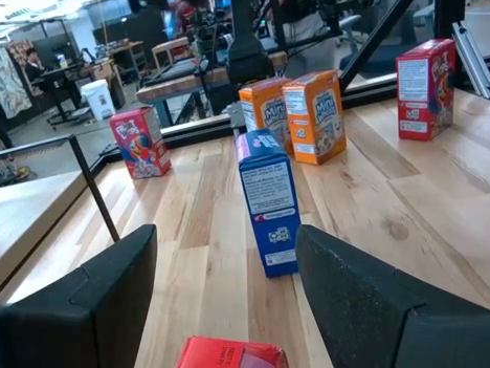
Prompt: which direction should the gripper slide sideways so it gets closer to the orange cereal box at (313, 100)?
Response: right

Prompt: The blue box at (266, 177) is the target. Does the orange cereal box at (313, 100) need to go farther from the camera or closer to it to reach it? Answer with one word.
Response: closer

Prompt: Is the blue box at (266, 177) left or right of the fingertips from this viewpoint?
Response: right

Prompt: If the robot picked up the blue box at (266, 177) and carried it over to the orange cereal box at (313, 100), would it move up or down in the image?
Response: up

